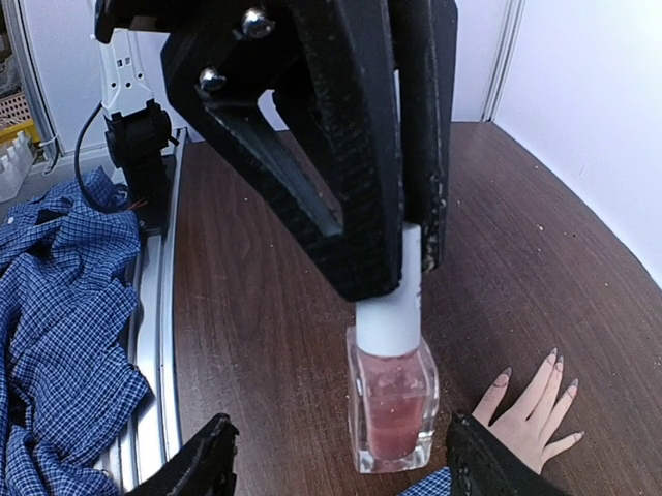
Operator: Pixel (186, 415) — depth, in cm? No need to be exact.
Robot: Estimated at 27 cm.
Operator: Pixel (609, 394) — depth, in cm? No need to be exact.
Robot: Estimated at 29 cm.
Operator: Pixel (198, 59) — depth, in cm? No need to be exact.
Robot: Estimated at 7 cm.
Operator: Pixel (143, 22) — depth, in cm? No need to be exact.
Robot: Estimated at 7 cm.
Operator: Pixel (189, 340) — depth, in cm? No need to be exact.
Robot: Estimated at 32 cm.
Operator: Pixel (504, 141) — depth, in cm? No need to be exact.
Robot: Estimated at 70 cm.
